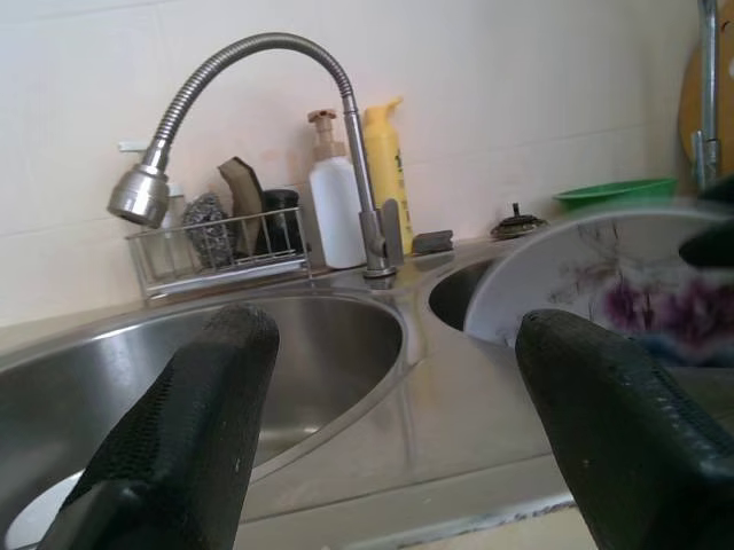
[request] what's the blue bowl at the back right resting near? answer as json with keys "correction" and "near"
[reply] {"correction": "the bowl at the back right is green, not blue", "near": "the wall"}
[request] For the log: distance between the plate near <596, 291> and the surface at <173, 393>? In mm, please. No need to be exact. Reply in plain English.
[reply] It's about 257 mm.
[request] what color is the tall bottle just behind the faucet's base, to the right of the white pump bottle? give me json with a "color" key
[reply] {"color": "yellow"}
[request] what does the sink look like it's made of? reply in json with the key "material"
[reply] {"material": "metal, likely stainless steel"}
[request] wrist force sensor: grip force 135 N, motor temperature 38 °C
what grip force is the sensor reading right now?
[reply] the grip force is reading 135 N.
